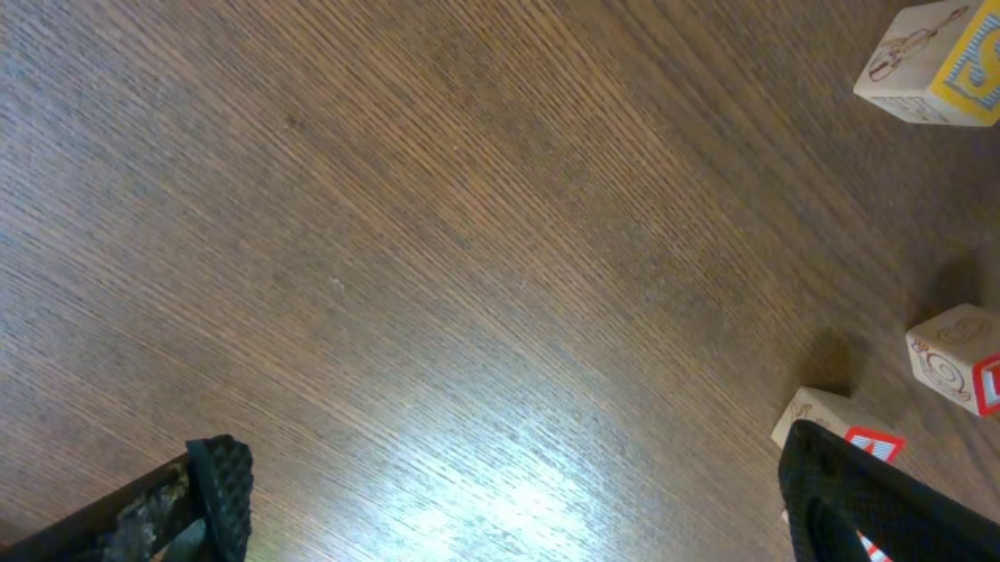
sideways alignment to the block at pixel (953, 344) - 19.1 cm right
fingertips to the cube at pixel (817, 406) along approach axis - 10.9 cm
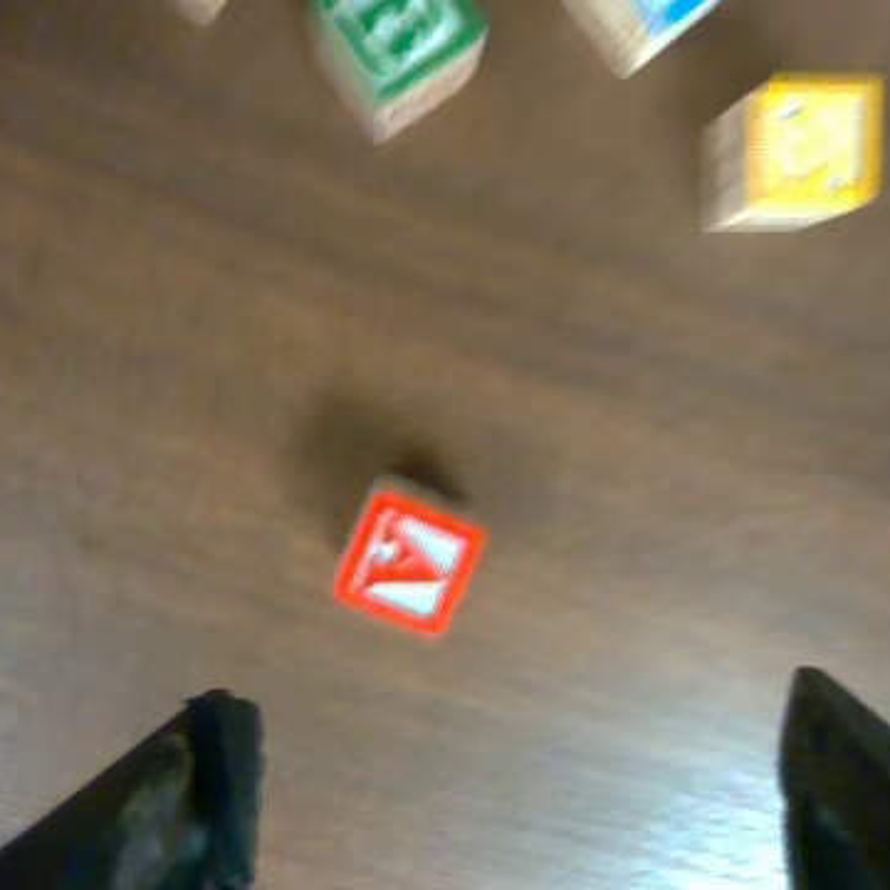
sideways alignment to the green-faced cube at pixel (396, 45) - 2.2 cm left
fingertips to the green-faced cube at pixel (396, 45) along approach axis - 14.0 cm
